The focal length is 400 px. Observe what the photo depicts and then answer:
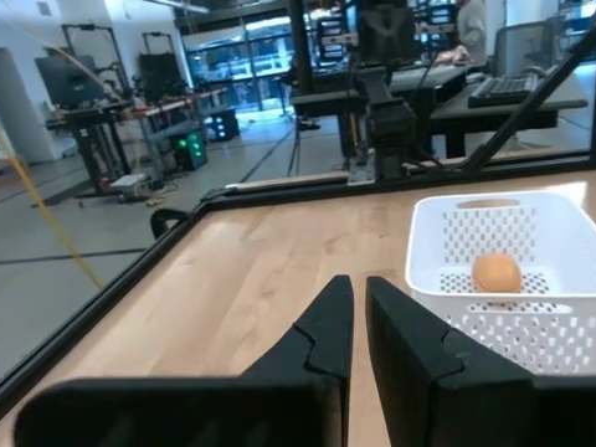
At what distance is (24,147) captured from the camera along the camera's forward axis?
16.606 feet

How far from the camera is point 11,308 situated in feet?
7.83

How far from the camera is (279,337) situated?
0.40 metres

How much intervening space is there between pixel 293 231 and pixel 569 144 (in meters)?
0.57

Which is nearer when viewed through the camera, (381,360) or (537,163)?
(381,360)

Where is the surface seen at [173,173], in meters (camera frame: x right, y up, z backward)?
(-1.309, 0.529, -4.336)

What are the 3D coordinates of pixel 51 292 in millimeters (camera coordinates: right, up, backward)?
(-1472, -414, -2488)

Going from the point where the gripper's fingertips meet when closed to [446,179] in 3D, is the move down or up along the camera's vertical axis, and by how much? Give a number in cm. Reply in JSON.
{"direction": "up", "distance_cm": 10.0}

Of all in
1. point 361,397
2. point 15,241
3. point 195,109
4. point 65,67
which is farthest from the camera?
point 195,109

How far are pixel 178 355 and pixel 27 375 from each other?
5.66 inches

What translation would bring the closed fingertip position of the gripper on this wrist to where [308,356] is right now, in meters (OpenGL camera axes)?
(-0.016, -0.001, 0.045)

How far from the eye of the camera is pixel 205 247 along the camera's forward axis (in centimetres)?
64.4

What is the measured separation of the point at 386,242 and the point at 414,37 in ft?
0.92

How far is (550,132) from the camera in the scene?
0.92 m

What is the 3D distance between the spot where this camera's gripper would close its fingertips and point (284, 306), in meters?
0.35

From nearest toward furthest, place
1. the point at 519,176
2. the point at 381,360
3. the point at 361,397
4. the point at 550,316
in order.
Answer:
the point at 381,360 → the point at 550,316 → the point at 361,397 → the point at 519,176

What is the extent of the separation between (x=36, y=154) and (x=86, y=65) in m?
1.68

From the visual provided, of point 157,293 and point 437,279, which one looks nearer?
point 437,279

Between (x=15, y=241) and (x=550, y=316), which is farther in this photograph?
(x=15, y=241)

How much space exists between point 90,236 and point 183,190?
2.706 ft

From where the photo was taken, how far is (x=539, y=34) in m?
3.12

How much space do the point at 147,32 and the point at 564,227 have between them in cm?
517.8

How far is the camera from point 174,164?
171.57 inches

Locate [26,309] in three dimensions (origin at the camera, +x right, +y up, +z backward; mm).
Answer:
(-1522, -486, -2341)

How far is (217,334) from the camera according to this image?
0.42 meters

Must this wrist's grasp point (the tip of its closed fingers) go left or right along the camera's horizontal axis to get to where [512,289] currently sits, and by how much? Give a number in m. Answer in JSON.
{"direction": "right", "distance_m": 0.182}

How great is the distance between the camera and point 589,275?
0.32 m
